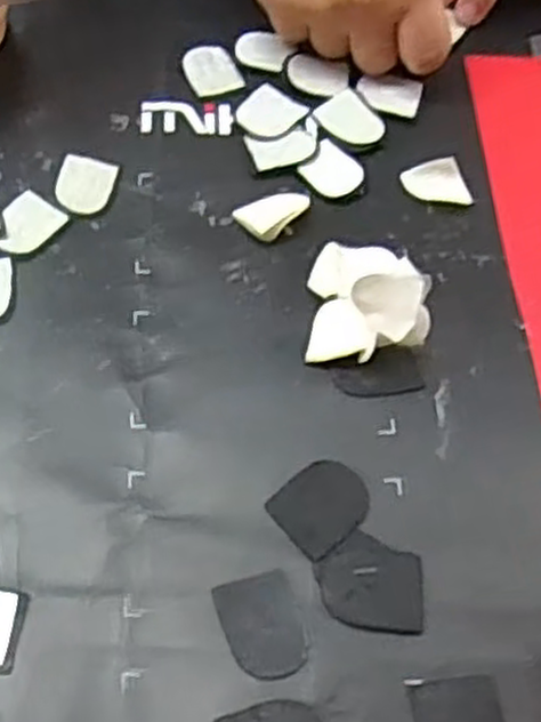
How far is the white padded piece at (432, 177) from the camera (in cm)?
39.6
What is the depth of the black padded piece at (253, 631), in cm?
30.1
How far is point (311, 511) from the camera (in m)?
0.317
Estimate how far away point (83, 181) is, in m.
0.384
